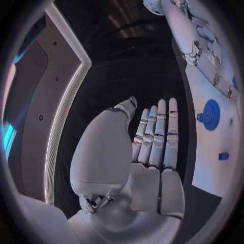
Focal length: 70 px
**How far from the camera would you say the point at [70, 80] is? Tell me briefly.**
I'd say 0.943 m.

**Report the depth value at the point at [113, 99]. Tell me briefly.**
Close to 0.566 m.

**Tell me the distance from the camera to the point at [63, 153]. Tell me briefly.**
0.641 m or so.

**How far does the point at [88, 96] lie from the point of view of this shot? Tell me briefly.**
0.727 m or so.

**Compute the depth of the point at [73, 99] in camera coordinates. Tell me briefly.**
0.962 m from the camera.

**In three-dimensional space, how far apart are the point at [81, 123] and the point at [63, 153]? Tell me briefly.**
Best guess: 0.440 m.

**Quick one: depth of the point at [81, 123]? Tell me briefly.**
The camera is 0.632 m from the point at [81, 123].

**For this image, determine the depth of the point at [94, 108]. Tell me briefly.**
I'd say 0.606 m.

